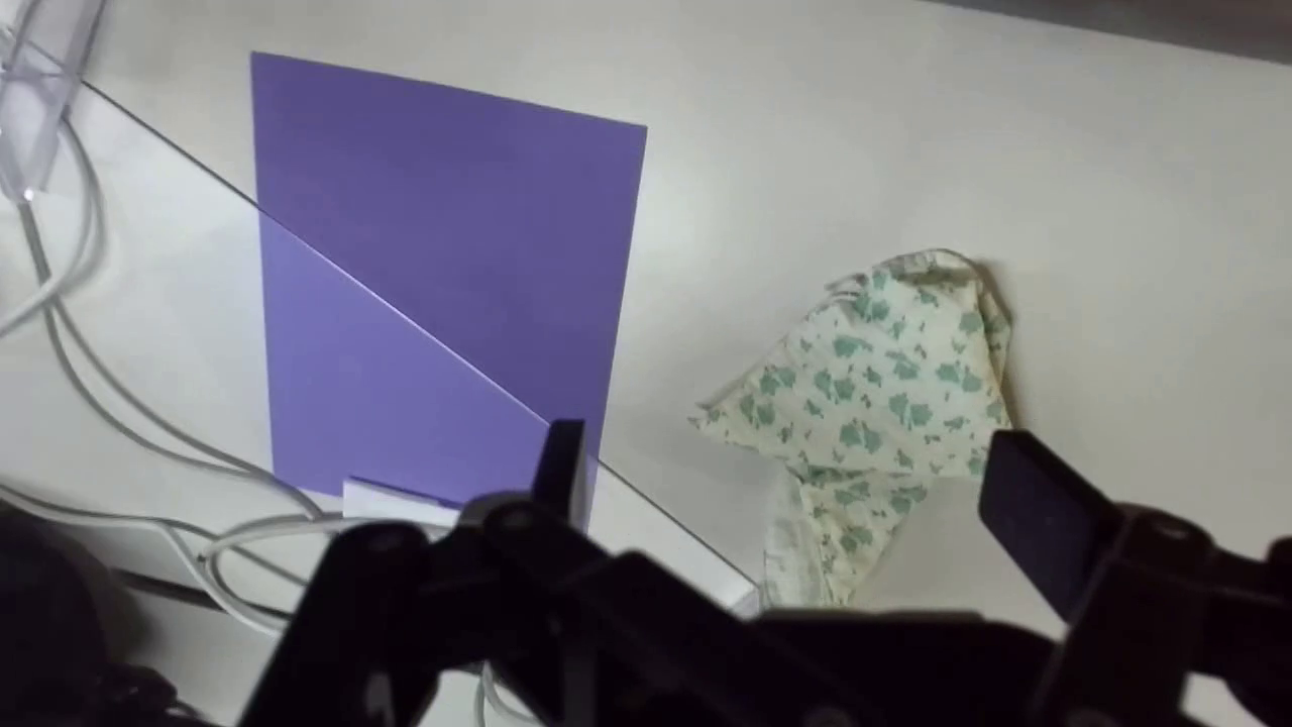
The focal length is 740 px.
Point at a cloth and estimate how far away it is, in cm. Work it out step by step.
Pixel: (868, 402)
Edges: (773, 507), (997, 303)
Size in pixels = √((997 − 773)² + (507 − 303)²) = 303 px
True size ≈ 20.5 cm
Distance = focal length × true size ÷ size in pixels = 740 × 20.5 ÷ 303 = 50.1 cm
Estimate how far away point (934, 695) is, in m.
0.083
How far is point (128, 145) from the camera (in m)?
0.508
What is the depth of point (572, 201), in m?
0.478
